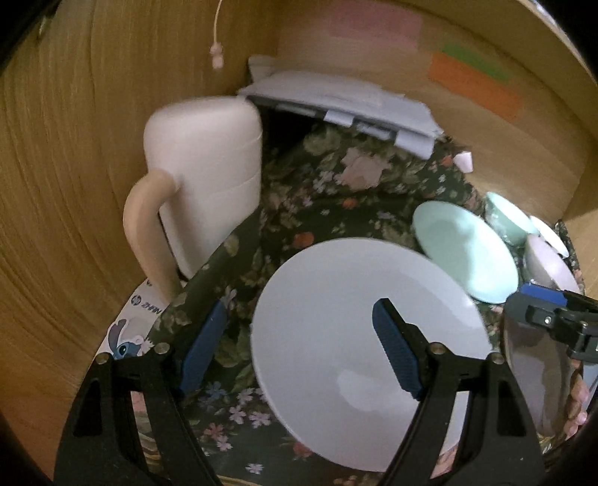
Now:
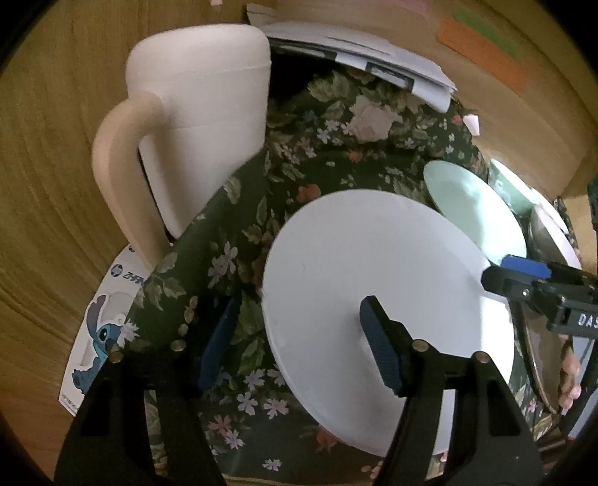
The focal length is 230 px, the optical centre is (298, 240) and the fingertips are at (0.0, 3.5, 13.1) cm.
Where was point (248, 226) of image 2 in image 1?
[245, 272]
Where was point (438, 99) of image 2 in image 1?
[422, 147]
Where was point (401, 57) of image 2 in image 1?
[387, 106]
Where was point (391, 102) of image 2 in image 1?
[380, 151]
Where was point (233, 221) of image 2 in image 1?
[232, 269]
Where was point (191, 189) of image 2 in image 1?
[199, 241]
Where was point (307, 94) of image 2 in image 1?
[302, 149]
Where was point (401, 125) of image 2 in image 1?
[391, 172]
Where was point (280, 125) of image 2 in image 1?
[279, 176]
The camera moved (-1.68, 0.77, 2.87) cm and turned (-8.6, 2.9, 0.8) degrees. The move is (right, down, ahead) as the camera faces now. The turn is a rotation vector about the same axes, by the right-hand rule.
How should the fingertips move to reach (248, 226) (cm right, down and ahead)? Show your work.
Match in image 1: (245, 272)
Lens distortion: small
Without the rotation = (245, 272) rotated by (8.6, -2.9, -0.8) degrees = (233, 238)
Parallax in x = 233 - 248 = -15 px
Pixels from centre = 233 - 298 = -65 px
Depth = (focal length * move right - pixels from centre * move ahead) / parallax = (230 * (-1.68) - (-65) * 2.87) / (-15) = (-386.4 - (-186.55)) / (-15) = -199.85 / (-15) = 13.3 cm
Right of the camera = (x - centre x) * depth / focal length = (248 - 298) * 13.3 / 230 = -2.9 cm
Down from the camera = (y - centre y) * depth / focal length = (226 - 240) * 13.3 / 230 = -0.8 cm
Offset = (right, down, depth) - fingertips = (-2.9, -0.8, 13.3) - (0.0, 3.5, 13.1) = (-2.9, -4.3, 0.2) cm
Is that point where the fingertips would close? no
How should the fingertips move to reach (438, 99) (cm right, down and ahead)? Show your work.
Match in image 1: (422, 147)
Lens distortion: too large to triangulate
Estimated depth ≈ 14.7 cm
Right of the camera ≈ 12.5 cm
Down from the camera ≈ -12.6 cm
Offset = (right, down, depth) - fingertips = (12.5, -12.6, 14.7) - (0.0, 3.5, 13.1) = (12.5, -16.1, 1.6) cm
Is that point where the fingertips would close? no
